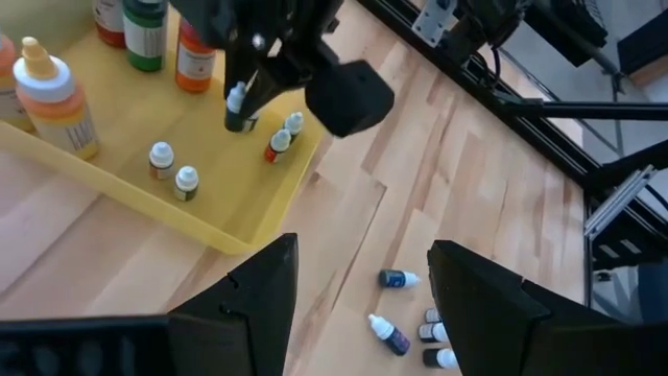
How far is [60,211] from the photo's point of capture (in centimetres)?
26.3

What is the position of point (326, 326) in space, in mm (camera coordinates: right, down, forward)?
(-10, 129, 322)

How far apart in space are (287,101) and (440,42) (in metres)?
0.314

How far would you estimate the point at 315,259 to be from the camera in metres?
0.343

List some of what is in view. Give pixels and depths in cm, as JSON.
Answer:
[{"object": "table", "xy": [360, 245], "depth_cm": 37.2}]

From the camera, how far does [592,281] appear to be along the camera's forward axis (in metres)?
0.530

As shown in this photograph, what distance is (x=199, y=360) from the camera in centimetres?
4.3

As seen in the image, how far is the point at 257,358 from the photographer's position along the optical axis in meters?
0.066

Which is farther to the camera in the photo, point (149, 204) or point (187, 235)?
point (187, 235)

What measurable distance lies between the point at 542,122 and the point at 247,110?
1.875ft

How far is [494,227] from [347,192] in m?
0.237

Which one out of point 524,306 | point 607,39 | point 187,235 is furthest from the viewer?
point 607,39

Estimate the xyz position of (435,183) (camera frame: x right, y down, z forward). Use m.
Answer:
(0.136, -0.011, 0.464)

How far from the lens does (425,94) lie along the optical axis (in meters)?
0.530

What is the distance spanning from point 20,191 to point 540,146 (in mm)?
712

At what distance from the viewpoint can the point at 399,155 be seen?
0.454 meters

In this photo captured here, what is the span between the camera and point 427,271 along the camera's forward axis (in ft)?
1.311

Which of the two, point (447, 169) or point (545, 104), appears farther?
point (545, 104)
